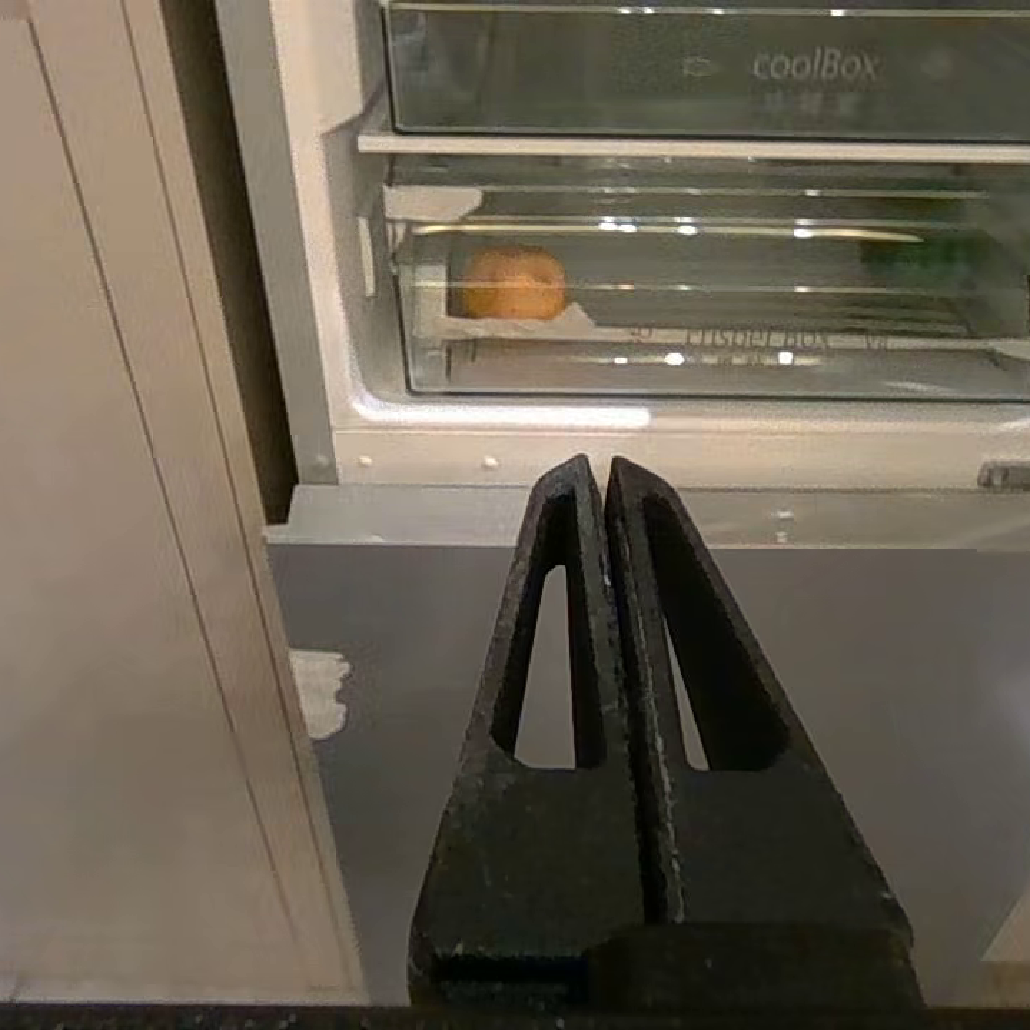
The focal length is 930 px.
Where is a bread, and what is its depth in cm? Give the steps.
Position in the image: (515, 273)
Opposite edges: (461, 283), (564, 283)
Size in pixels = 564 - 461 = 103 px
Actual size ≈ 6.4 cm
Depth = focal length · actual size / size in pixels = 930 · 6.4 / 103 = 57.8 cm
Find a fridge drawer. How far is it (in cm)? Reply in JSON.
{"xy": [879, 69], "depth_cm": 48.2}
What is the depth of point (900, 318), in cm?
60.4
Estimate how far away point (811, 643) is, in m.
0.627
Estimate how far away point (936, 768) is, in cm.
71.0
